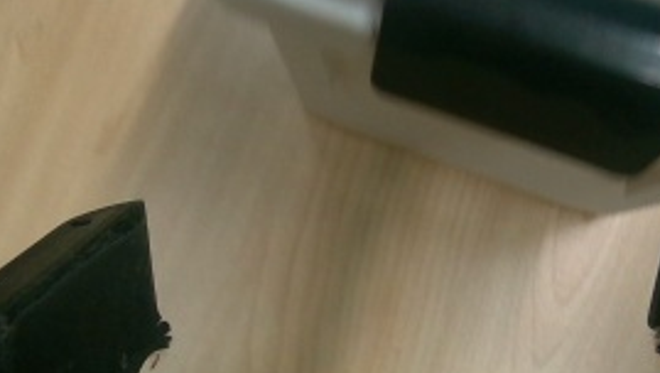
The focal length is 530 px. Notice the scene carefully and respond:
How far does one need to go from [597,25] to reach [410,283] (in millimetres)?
155

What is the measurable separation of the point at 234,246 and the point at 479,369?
0.123m

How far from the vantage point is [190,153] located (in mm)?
258

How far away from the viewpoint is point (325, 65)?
0.182 meters

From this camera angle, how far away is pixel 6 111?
271mm

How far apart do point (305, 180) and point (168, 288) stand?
80 millimetres

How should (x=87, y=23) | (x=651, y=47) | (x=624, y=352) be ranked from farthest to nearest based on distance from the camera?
1. (x=87, y=23)
2. (x=624, y=352)
3. (x=651, y=47)

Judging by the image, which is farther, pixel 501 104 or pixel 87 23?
pixel 87 23

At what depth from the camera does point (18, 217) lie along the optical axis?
0.260 metres

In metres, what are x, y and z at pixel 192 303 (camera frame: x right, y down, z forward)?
(-0.063, 0.053, 0.244)

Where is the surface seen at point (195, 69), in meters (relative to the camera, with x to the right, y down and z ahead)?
(-0.066, -0.057, 0.266)

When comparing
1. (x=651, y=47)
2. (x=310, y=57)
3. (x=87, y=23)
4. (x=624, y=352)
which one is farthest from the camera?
(x=87, y=23)

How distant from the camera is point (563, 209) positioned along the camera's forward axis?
0.237 m

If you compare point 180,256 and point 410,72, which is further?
point 180,256

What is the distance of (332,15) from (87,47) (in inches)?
7.83

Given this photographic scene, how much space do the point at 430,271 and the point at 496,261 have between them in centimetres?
3.0

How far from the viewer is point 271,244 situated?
24.6cm

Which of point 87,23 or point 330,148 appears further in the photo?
point 87,23

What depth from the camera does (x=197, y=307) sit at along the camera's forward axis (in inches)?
9.60

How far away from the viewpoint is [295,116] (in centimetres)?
25.7

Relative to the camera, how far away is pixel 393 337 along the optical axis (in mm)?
233

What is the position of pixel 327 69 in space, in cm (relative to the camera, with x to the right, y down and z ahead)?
(-0.1, -4.0, 18.6)

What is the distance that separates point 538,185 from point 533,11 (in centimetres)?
13.4
